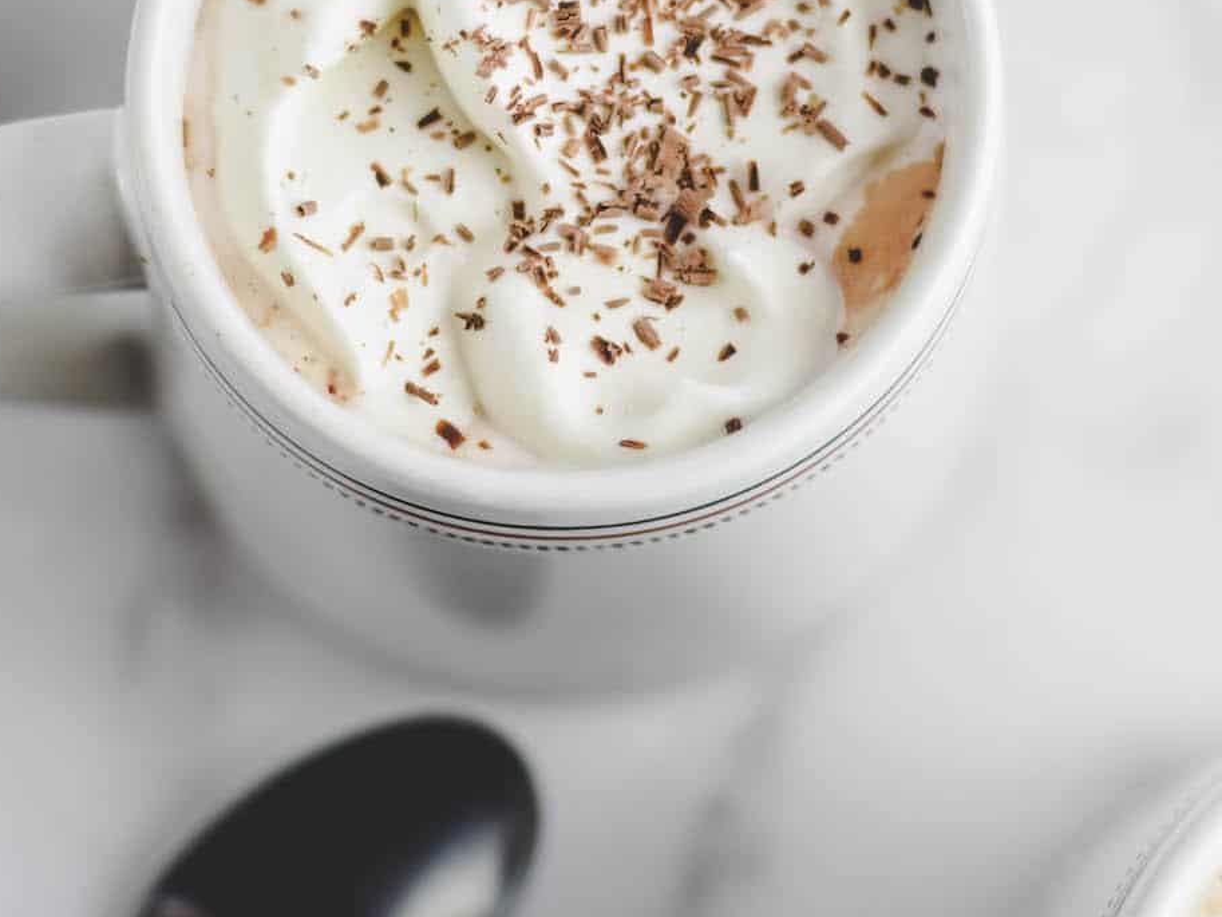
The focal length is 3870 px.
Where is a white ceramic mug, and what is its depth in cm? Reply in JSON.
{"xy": [312, 465], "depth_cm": 37.2}
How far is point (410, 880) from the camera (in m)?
0.429
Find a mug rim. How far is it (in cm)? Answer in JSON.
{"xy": [375, 446], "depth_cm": 36.2}
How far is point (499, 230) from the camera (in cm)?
37.7
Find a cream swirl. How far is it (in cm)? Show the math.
Pixel: (562, 109)
Edges: (194, 166), (932, 43)
Apparent size = √((932 − 194)² + (166 − 43)²) = 748 px
True size ≈ 7.3 cm
Depth = focal length × true size ÷ apparent size = 3870 × 7.3 ÷ 748 = 37.8 cm
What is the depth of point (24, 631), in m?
0.451
